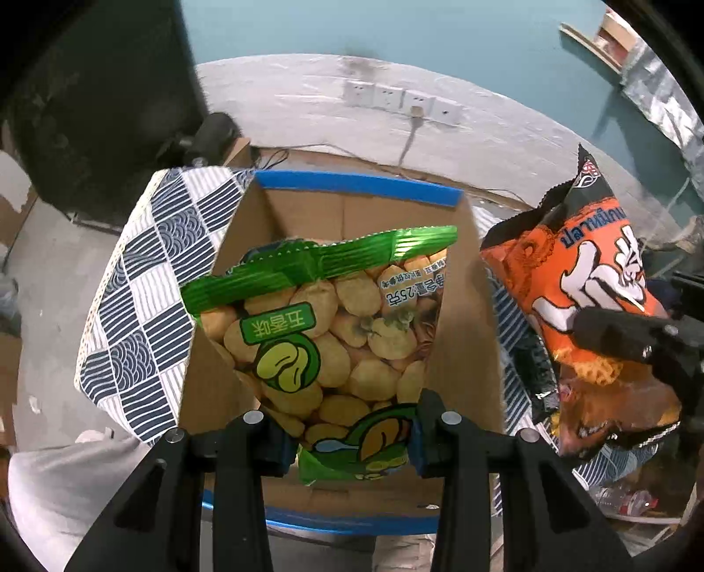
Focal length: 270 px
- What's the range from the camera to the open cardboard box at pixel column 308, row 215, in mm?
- 311mm
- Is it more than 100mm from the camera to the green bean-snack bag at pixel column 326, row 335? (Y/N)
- N
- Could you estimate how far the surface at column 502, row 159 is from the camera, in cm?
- 70.8cm
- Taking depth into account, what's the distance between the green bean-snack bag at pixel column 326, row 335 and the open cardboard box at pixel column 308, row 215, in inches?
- 10.5in
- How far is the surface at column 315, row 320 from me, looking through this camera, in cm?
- 7.1cm
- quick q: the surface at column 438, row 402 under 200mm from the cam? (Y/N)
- Y
